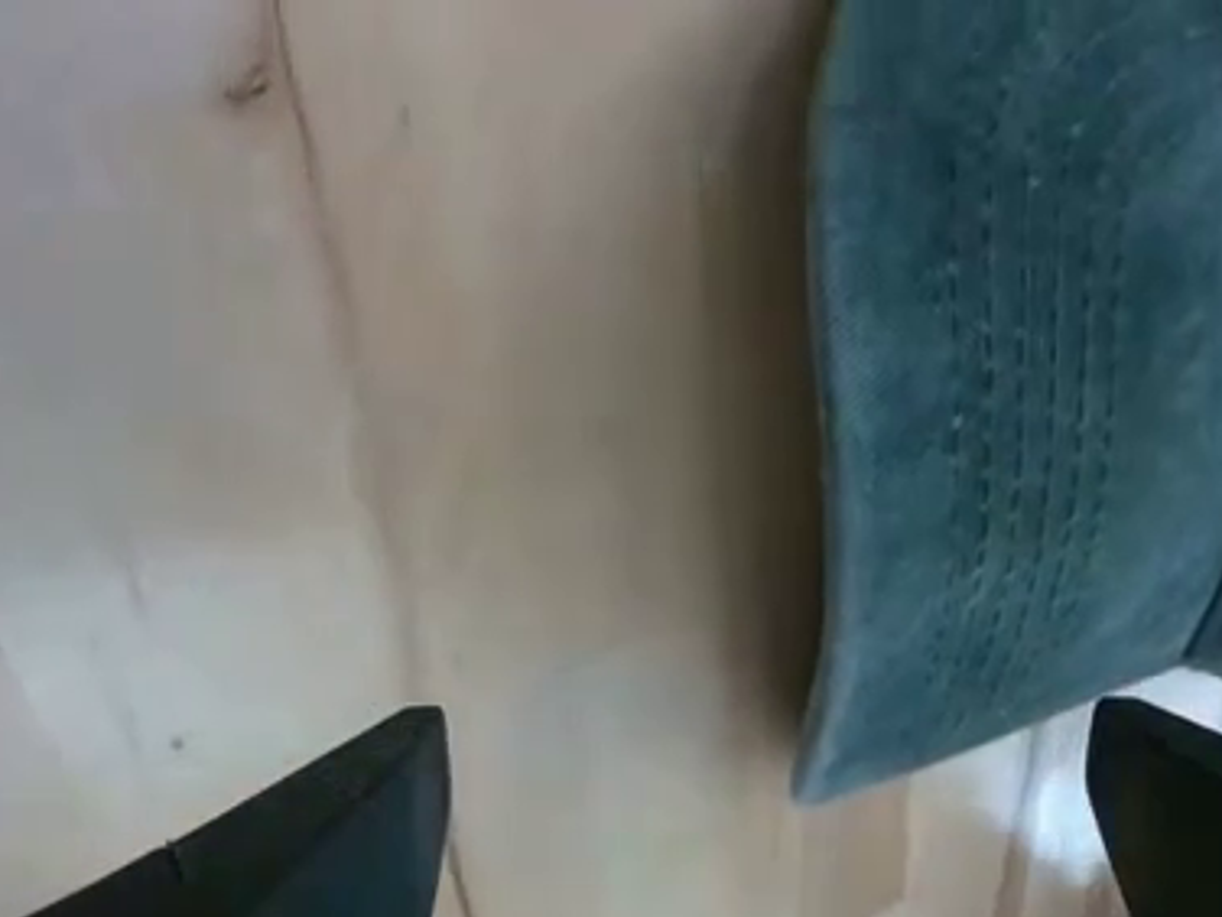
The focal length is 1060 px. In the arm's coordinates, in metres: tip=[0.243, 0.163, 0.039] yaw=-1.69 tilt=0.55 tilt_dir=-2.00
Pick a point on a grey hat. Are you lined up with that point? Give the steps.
Grey hat: at (1178, 362)
Going straight down, the gripper lands at: (594, 561)
Gap right in the image ~ 0.070 m
Gap up in the image ~ 0.027 m
Image right, in the arm's axes = (cos(yaw), sin(yaw)) = (cos(-1.69), sin(-1.69)) = (-0.119, -0.993)
Image up, in the arm's axes = (-sin(yaw), cos(yaw)) = (0.993, -0.119)
Move = gap right * image right + gap up * image up = 0.070 * (-0.119, -0.993) + 0.027 * (0.993, -0.119) = (0.018, -0.073) m
Goal = tip + move = (0.243, 0.163) + (0.018, -0.073) = (0.261, 0.090) m
Length of the move = sqrt(0.018**2 + (-0.073)**2) = 0.075 m
Lined up (within 0.02 m)? 0.075 >= 0.02, so no
